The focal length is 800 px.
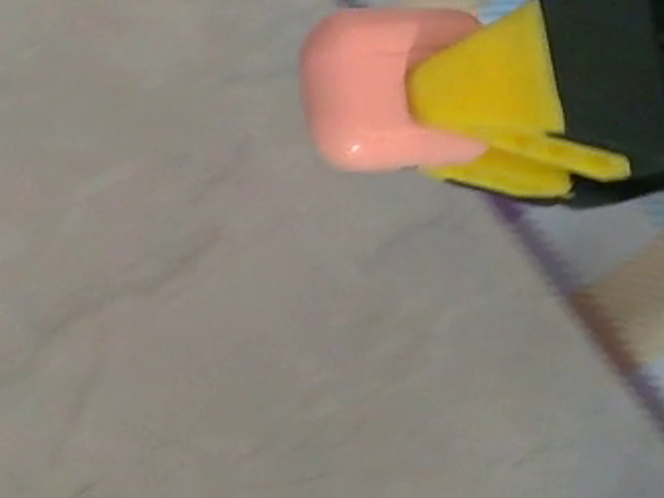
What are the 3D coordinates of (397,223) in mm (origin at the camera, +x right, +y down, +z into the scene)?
(49, -19, 627)

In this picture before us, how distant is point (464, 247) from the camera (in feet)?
2.184

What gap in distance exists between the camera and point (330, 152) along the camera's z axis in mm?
222

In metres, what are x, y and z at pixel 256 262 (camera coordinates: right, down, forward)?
(-0.049, 0.008, 0.502)

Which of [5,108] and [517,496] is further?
[517,496]

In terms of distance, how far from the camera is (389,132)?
0.730ft

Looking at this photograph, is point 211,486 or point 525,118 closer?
point 525,118

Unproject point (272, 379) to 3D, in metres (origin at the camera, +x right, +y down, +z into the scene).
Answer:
(-0.035, 0.075, 0.453)

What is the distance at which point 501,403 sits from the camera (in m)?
0.571

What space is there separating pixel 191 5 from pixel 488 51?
1.535 feet

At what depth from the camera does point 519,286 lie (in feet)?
2.238

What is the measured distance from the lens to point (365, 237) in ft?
1.934

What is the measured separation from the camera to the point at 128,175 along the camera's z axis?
1.571ft

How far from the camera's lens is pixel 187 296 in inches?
17.72

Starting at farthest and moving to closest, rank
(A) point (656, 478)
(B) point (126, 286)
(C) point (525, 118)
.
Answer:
(A) point (656, 478), (B) point (126, 286), (C) point (525, 118)

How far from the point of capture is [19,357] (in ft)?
1.186

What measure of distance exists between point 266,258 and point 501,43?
31.4 centimetres

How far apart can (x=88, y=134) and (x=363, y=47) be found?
0.997 feet

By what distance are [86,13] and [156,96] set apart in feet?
0.264

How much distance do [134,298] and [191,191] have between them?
103 millimetres

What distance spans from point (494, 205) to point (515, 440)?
24.9 centimetres

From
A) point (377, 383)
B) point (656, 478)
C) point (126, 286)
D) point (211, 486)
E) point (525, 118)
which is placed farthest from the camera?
point (656, 478)

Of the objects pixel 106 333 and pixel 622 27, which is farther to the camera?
pixel 106 333
